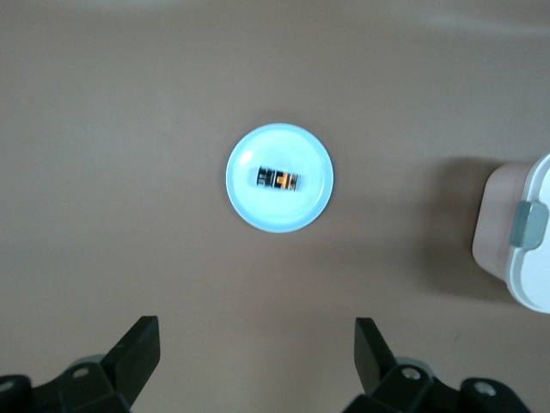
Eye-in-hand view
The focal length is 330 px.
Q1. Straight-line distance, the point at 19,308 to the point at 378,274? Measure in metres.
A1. 0.674 m

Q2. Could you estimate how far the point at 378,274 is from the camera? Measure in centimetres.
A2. 61.7 cm

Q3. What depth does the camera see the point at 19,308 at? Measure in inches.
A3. 24.4 in

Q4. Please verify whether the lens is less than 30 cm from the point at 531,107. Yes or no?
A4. No

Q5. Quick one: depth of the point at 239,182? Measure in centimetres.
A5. 58.7 cm

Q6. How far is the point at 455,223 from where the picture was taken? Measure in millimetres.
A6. 607 mm

